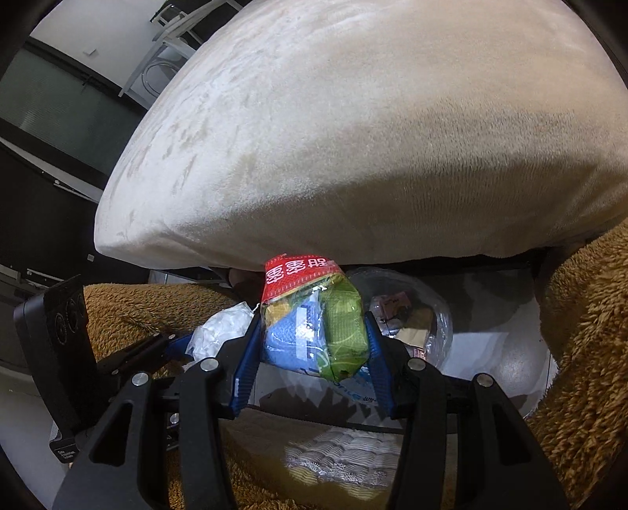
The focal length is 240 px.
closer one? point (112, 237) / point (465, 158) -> point (465, 158)
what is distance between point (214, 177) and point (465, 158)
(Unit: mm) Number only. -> 183
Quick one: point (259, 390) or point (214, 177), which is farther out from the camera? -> point (259, 390)
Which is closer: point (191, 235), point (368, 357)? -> point (368, 357)
